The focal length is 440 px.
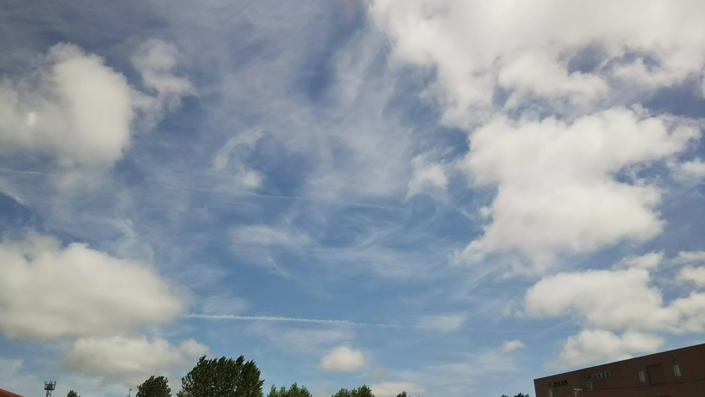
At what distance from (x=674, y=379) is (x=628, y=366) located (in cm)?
888

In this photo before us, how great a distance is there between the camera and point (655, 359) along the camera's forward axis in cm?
7006

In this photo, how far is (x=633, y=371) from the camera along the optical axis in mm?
74062

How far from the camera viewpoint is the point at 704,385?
62.1 meters

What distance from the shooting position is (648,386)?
70500mm

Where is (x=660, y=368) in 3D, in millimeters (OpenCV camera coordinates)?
(48471, 26739, 69125)

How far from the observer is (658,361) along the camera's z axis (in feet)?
228

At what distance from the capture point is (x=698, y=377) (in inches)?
2489

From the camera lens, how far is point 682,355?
6612cm

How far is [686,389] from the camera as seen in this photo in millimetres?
64625

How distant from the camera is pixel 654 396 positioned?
69.1 m

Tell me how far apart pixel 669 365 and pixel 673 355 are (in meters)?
1.71

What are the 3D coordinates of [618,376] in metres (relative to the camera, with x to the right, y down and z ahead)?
(46.56, 31.08, 76.88)

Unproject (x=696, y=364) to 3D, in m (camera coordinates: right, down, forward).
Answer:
(49.94, 24.09, 63.88)

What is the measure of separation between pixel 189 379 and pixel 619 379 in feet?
250
